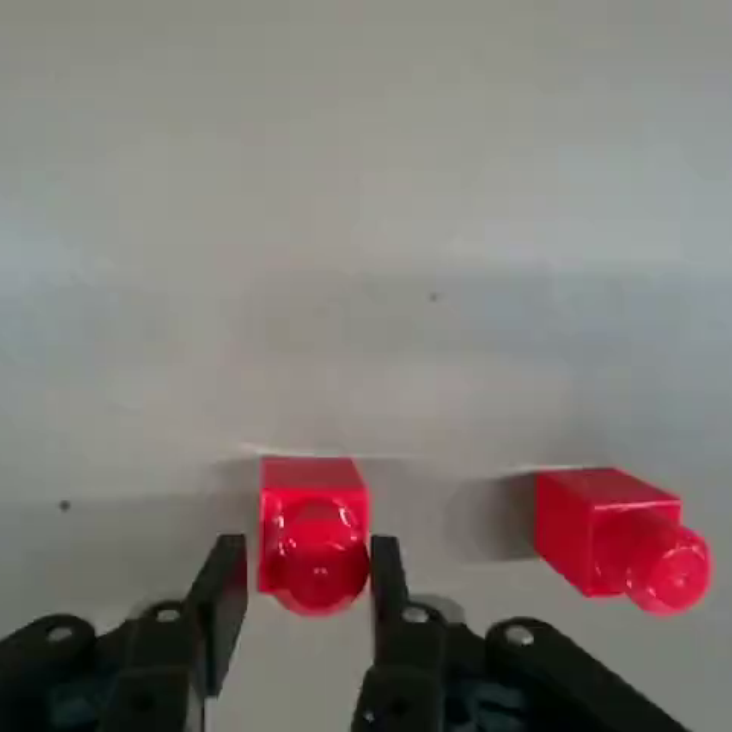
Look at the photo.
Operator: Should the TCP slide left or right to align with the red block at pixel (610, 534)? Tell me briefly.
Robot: To center on the red block at pixel (610, 534), the arm must translate right.
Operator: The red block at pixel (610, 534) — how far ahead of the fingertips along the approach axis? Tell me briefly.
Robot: The axial distance from the jaws to the red block at pixel (610, 534) is 0.024 meters.
